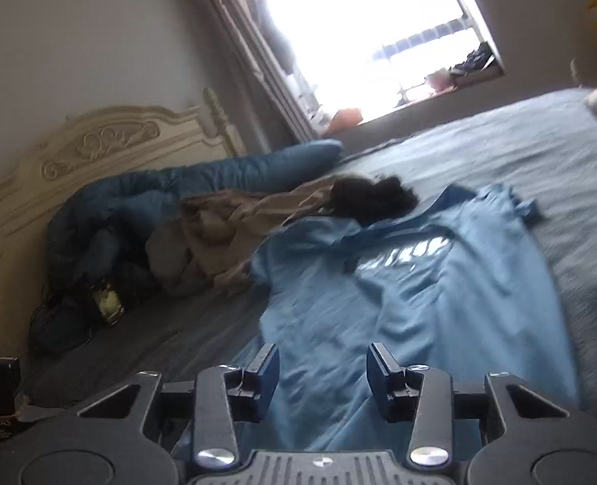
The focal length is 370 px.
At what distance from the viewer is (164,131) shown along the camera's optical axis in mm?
1810

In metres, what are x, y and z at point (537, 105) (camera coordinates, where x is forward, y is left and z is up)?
(1.062, -0.852, 0.516)

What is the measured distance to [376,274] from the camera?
463mm

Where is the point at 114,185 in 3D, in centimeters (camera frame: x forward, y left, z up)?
(133.0, 73.6, 23.4)

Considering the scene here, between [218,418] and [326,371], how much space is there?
277 millimetres

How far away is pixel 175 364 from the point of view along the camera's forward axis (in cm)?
51.3

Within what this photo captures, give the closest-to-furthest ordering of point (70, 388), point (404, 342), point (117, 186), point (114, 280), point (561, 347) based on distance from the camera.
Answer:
point (561, 347)
point (404, 342)
point (70, 388)
point (114, 280)
point (117, 186)

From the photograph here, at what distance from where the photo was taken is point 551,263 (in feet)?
0.98

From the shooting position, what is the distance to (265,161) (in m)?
1.58

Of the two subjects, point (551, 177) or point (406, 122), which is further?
point (406, 122)

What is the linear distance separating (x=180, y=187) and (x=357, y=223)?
85.0 cm

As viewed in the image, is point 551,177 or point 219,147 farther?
point 219,147

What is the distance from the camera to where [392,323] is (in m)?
0.35

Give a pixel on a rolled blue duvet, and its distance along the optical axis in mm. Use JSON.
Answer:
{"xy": [129, 207], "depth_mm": 1150}

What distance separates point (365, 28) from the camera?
253.5cm

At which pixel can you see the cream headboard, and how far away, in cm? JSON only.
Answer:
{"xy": [95, 148], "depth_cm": 146.1}

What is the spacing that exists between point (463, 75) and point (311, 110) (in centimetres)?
117.4

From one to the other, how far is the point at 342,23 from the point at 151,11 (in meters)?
1.47

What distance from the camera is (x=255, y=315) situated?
0.54m
